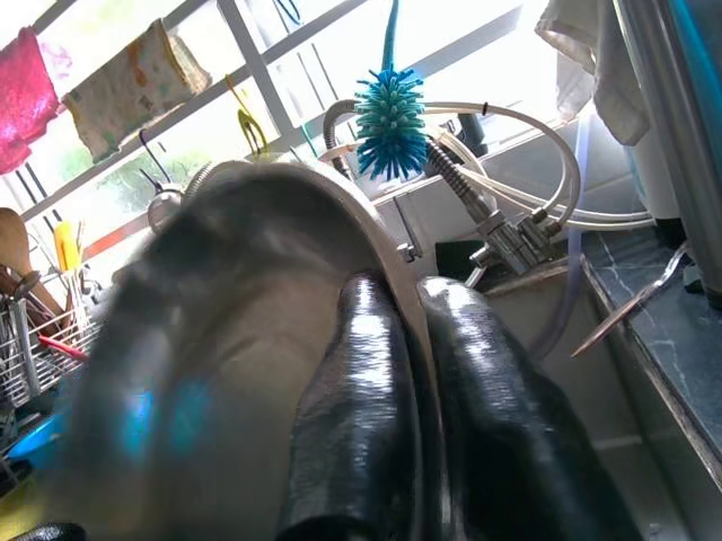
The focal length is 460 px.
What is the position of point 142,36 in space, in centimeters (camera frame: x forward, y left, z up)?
(61.8, 30.3, 31.5)

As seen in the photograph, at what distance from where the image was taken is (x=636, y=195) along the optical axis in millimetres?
455

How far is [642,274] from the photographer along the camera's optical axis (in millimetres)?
367

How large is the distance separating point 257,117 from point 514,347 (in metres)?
0.606

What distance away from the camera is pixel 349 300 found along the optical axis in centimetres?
8.4

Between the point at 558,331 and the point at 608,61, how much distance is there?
275mm

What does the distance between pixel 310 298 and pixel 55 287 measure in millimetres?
754

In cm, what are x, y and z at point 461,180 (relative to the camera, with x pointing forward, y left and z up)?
(36.2, -8.1, 6.7)

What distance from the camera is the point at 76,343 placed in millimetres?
742

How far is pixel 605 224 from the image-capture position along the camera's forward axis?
1.406ft

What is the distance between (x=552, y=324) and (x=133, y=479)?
0.428m

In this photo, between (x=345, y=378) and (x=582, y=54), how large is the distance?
1.418 feet

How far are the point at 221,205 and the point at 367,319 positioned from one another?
0.376ft

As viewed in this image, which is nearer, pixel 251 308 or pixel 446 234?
pixel 251 308

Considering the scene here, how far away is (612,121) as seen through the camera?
0.357 meters

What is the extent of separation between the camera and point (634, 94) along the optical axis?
0.334m

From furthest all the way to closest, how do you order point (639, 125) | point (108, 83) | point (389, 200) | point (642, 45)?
1. point (108, 83)
2. point (389, 200)
3. point (639, 125)
4. point (642, 45)

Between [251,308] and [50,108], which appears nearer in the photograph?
[251,308]

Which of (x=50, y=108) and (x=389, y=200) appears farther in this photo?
(x=50, y=108)

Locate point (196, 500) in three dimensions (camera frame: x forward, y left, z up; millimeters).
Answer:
(180, 67, -96)

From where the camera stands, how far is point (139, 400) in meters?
0.201

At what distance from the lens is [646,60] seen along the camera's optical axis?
262 millimetres

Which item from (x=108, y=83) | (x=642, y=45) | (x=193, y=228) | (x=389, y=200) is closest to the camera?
(x=193, y=228)
